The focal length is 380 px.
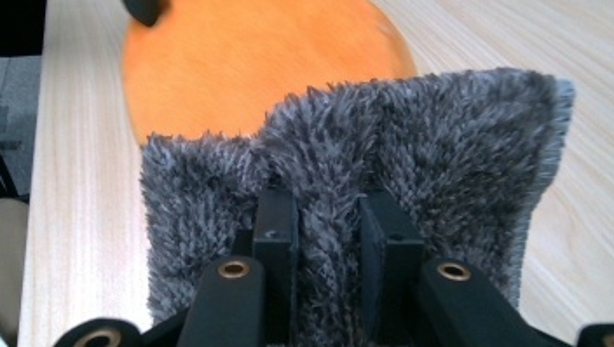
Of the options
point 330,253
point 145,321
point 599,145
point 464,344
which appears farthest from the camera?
point 599,145

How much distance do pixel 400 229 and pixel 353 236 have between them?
0.016 metres

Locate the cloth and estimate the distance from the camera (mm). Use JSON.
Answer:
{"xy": [438, 136], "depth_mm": 93}

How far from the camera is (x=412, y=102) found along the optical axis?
91mm

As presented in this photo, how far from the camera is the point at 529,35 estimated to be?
29.8 cm

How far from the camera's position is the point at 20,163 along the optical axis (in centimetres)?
108.2

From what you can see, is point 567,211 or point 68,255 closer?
point 68,255

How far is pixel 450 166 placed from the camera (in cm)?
9.5

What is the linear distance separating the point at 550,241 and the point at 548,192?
0.030 meters

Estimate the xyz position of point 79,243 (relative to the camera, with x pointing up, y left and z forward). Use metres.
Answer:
(-0.034, 0.110, 0.176)

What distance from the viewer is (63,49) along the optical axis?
285 mm

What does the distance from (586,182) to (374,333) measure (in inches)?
7.31

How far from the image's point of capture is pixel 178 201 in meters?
0.090

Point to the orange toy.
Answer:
[264, 51]

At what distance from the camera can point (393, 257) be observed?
0.238ft

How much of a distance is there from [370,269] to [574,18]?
0.339 metres

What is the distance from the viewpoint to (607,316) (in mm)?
159

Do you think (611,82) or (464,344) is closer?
(464,344)

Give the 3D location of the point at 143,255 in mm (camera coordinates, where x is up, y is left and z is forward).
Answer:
(-38, 77, 172)
